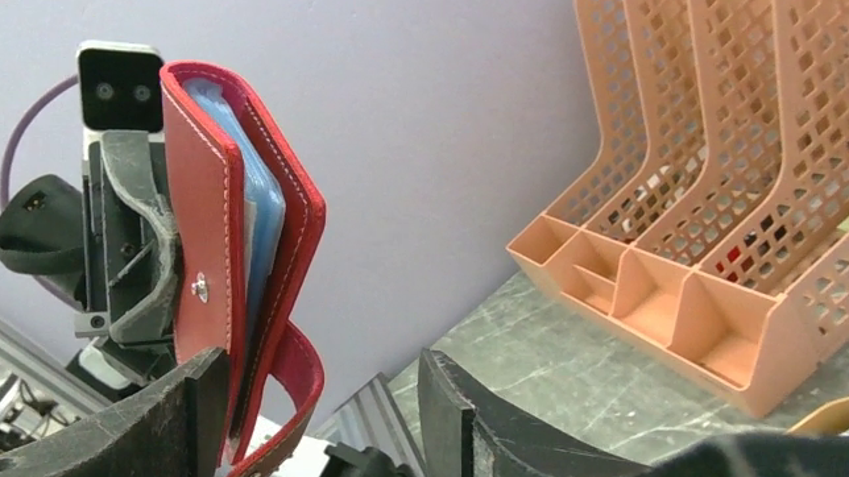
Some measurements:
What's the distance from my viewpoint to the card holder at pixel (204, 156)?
13.2 centimetres
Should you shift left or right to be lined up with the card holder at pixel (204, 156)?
left
